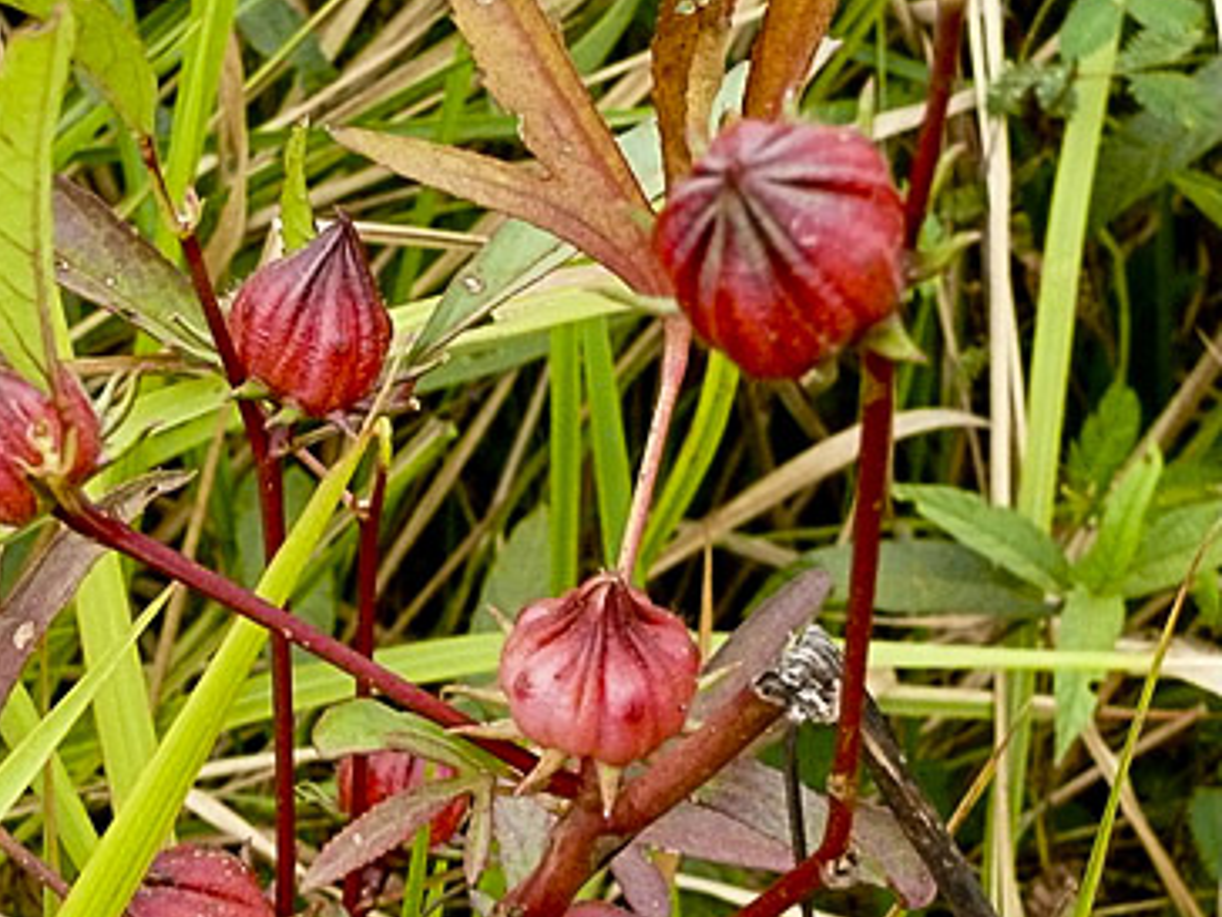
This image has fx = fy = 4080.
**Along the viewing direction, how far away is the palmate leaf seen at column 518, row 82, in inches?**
20.2in

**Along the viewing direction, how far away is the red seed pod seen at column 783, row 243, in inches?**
17.4in

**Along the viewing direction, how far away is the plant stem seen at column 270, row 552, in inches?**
23.8in

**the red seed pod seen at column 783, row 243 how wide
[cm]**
2.8cm

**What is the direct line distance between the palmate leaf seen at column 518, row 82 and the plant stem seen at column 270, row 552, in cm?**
11.4cm

